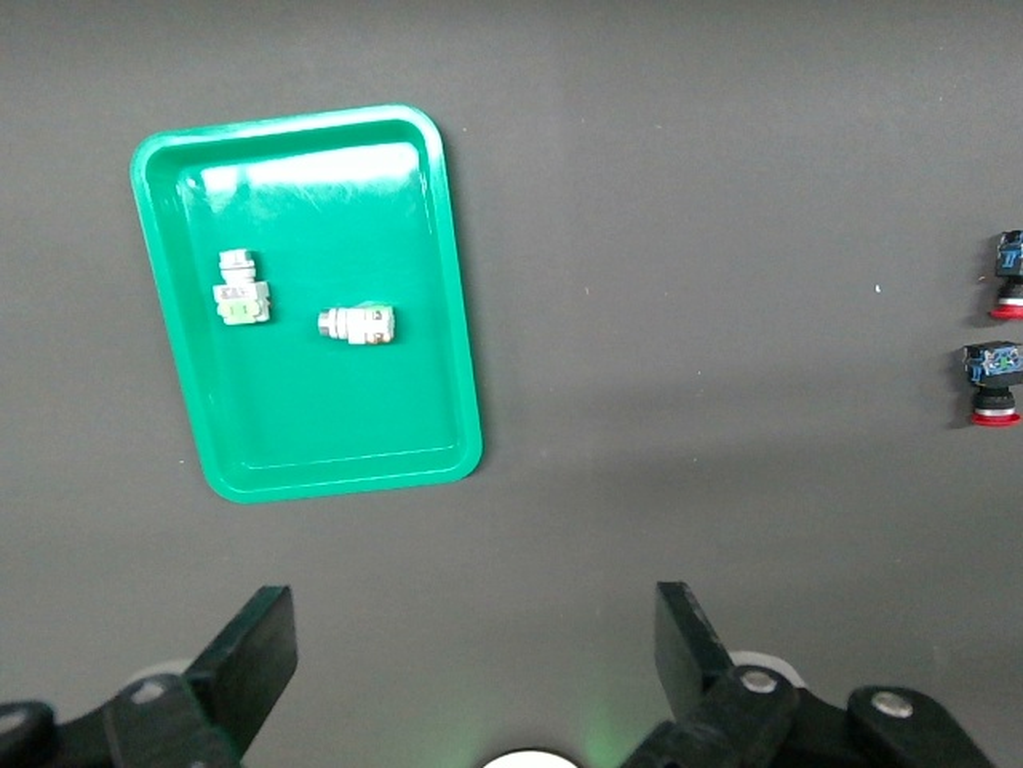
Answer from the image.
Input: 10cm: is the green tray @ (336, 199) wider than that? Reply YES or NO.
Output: YES
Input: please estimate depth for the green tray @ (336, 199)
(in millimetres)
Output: 548
